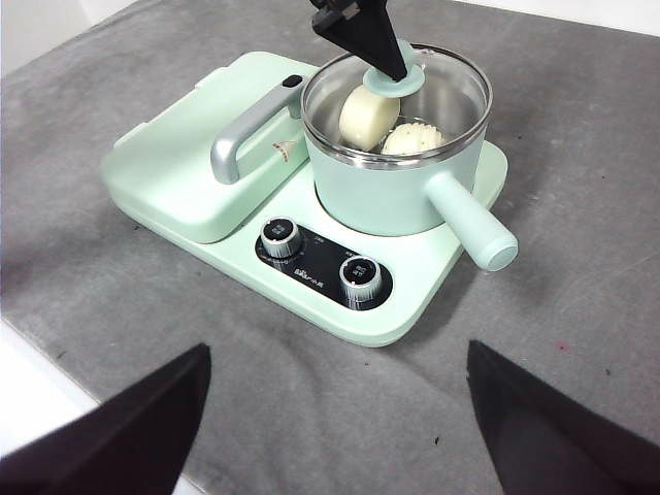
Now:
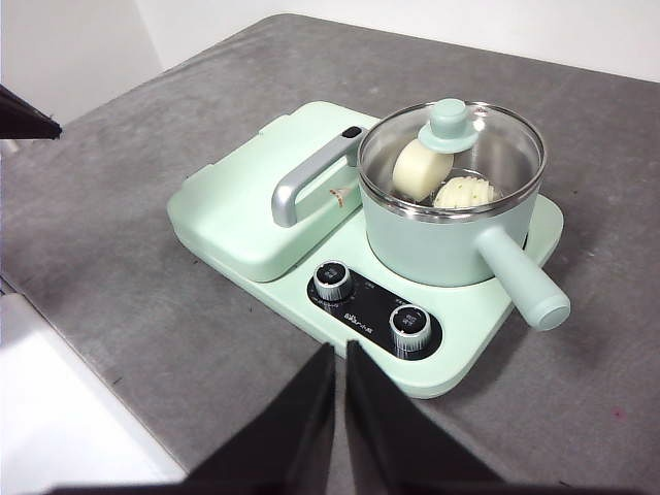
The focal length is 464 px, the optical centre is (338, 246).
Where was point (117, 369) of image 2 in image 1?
[59, 343]
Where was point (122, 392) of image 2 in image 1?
[67, 366]
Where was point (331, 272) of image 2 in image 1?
[279, 228]
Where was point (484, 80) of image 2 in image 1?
[429, 28]
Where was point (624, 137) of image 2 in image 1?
[566, 81]
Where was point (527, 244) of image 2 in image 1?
[475, 188]
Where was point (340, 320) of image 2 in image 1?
[291, 276]
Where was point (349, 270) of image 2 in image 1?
[296, 225]
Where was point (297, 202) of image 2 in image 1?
[239, 157]
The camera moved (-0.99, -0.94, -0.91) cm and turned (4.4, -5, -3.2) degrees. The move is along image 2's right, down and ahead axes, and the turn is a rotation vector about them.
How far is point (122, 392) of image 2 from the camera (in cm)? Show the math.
In image 1: (67, 366)
Lens distortion: small
With the camera's turn undone = (67, 366) rotated by (-4.4, 5, 3.2) degrees = (107, 384)
Disparity in x = 107 - 122 = -15 px
Pixels from centre = 107 - 338 = -231 px
Depth = (focal length * move right - pixels from centre * move ahead) / disparity = (464 * (-0.99) - (-231) * (-0.91)) / (-15) = (-459.36 - 210.21) / (-15) = -669.57 / (-15) = 44.6 cm
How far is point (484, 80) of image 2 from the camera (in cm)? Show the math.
In image 1: (429, 28)
Lens distortion: small
With the camera's turn undone = (429, 28) rotated by (-4.4, 5, 3.2) degrees = (479, 72)
Disparity in y = 72 - 80 = -8 px, too small to triangulate
Depth ≈ 74.8 cm
